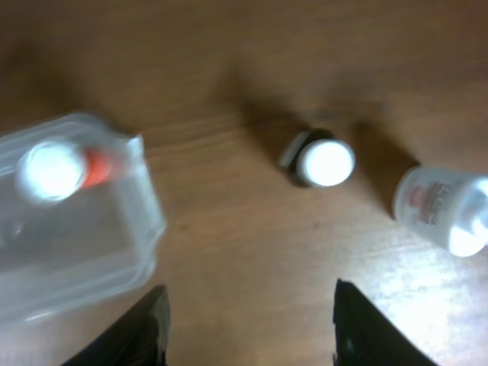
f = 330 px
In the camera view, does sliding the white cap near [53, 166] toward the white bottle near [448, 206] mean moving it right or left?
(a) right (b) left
(a) right
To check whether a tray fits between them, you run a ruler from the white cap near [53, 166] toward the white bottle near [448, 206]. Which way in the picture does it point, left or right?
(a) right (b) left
(a) right
